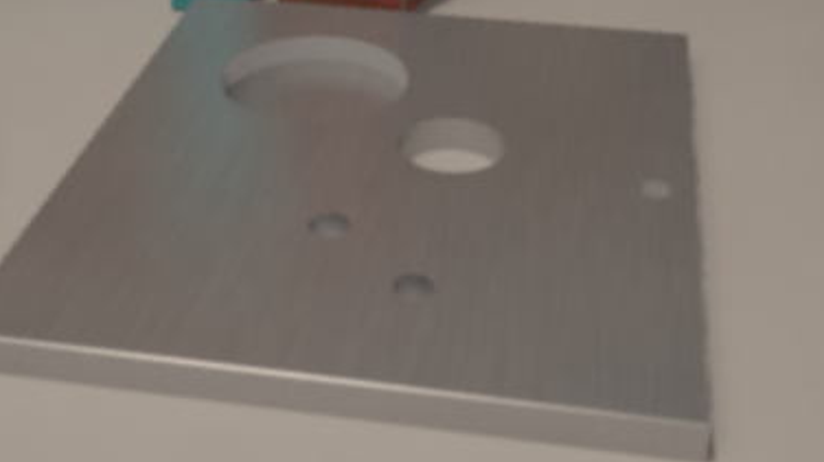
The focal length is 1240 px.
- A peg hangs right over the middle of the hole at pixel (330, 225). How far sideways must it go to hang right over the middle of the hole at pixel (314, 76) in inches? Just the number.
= 2.4
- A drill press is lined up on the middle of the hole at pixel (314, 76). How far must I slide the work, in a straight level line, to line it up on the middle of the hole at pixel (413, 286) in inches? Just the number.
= 3.3
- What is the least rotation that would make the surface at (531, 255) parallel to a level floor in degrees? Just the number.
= 0
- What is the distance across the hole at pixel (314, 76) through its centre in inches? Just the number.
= 1.7
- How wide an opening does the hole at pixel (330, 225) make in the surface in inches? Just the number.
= 0.3
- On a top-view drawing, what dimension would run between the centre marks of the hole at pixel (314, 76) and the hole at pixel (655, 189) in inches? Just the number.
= 3.3
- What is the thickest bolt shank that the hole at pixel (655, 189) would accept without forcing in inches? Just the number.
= 0.3
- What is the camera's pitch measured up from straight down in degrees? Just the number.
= 56
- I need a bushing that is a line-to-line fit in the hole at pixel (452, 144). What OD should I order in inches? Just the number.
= 0.9
